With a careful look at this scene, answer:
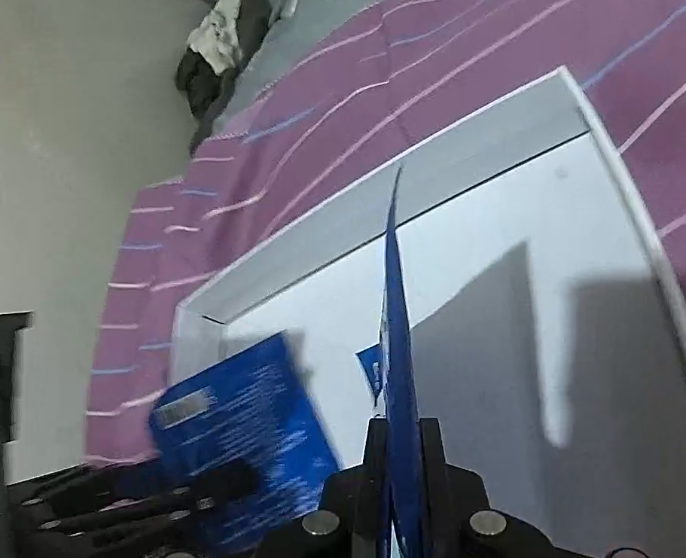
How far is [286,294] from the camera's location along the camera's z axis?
10.68 inches

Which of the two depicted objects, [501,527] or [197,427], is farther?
[197,427]

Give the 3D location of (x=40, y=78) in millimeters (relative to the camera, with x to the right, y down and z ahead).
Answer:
(-474, -312, 552)

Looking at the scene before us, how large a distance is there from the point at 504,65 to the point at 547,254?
9.5cm

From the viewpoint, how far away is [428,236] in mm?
212

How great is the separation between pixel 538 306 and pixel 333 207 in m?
0.107

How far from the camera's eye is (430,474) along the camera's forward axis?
0.292ft

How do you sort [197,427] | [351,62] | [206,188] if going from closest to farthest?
[197,427] → [351,62] → [206,188]

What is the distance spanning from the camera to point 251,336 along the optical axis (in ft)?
0.922

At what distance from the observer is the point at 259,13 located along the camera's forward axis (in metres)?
0.682

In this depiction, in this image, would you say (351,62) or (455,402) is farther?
(351,62)

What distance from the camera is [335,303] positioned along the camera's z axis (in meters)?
0.239

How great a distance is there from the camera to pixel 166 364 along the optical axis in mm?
299

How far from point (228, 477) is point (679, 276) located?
0.204 meters

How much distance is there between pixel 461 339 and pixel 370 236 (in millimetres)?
78

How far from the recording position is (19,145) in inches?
20.08

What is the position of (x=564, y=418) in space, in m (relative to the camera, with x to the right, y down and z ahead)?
(0.073, 0.046, 0.136)

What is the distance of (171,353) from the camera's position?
11.84 inches

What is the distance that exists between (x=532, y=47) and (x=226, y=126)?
11.75 inches

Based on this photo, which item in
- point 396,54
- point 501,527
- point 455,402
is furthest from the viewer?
point 396,54

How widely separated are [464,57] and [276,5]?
1.626 feet

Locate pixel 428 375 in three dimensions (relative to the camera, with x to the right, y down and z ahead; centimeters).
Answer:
(3.4, 3.9, 18.3)

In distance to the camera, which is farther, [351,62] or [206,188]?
[206,188]
